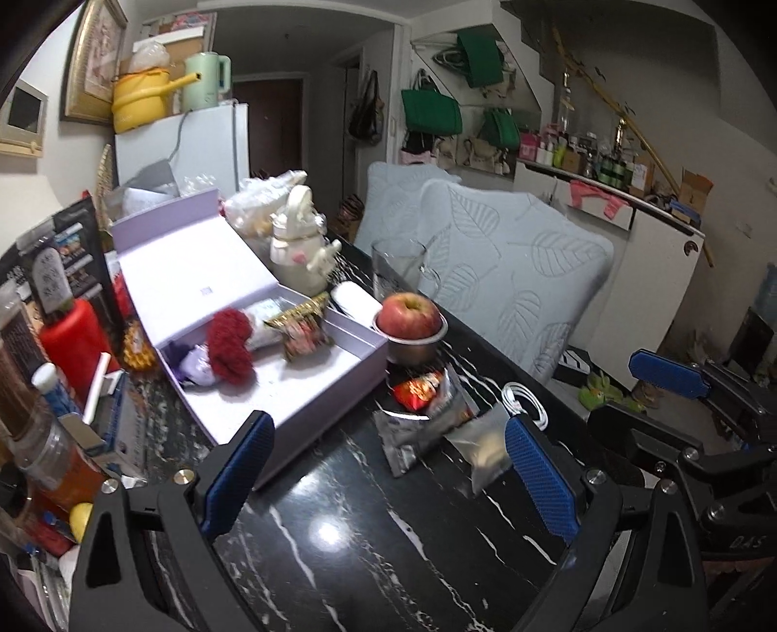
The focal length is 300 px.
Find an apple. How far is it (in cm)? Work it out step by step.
Location: (409, 315)
Opposite edges: (377, 316), (441, 316)
Apparent size = 441 - 377 = 64 px
Physical size ≈ 7.9 cm
Distance from the camera = focal length * physical size / apparent size = 300 * 7.9 / 64 = 37.0 cm
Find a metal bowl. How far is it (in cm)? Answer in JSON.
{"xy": [415, 348], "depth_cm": 36.0}
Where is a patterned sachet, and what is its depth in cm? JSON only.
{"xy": [305, 335], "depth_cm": 35.3}
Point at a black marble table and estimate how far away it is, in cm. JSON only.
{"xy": [339, 535], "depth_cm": 21.3}
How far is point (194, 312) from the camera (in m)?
0.356
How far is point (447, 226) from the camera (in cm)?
60.9
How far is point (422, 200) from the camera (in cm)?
62.4
